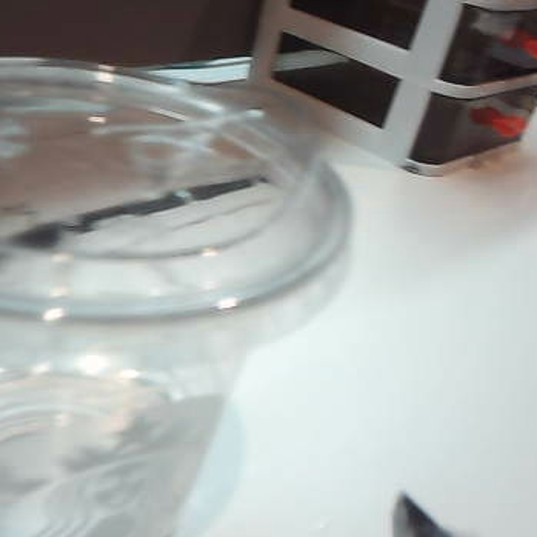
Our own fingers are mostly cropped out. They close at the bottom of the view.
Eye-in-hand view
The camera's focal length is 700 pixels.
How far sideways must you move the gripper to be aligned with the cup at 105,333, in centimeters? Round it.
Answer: left 2
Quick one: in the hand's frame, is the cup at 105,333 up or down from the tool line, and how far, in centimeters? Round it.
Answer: down 6
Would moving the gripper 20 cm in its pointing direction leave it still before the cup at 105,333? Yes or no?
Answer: no
